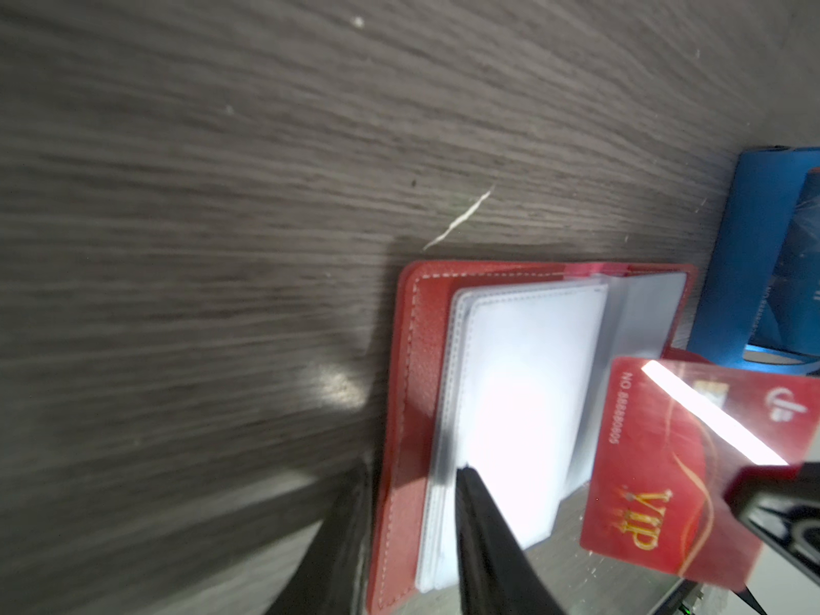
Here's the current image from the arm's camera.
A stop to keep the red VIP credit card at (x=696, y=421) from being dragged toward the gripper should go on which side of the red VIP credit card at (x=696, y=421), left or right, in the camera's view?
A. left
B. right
A

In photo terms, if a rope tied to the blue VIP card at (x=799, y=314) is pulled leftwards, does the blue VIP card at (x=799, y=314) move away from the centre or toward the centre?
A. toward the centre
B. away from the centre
A

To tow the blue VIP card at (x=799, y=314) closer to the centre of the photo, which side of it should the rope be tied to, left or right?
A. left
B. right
A

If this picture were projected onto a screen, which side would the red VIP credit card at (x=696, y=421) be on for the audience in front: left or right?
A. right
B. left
A

